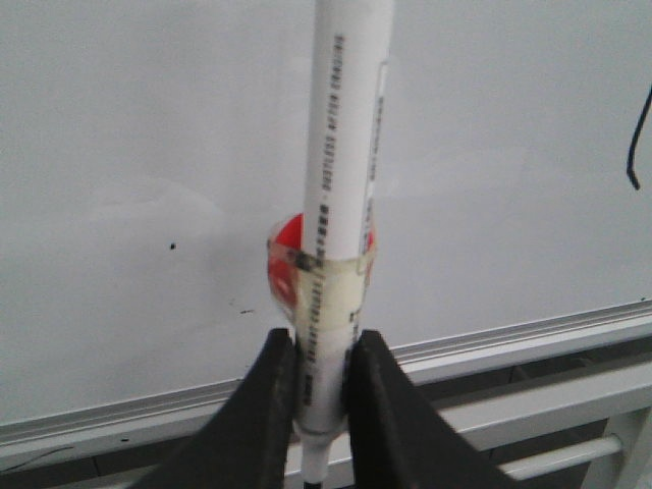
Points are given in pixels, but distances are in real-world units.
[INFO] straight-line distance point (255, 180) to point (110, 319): 6.4 cm
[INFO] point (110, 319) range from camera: 16.0 cm
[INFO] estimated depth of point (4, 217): 13.6 cm
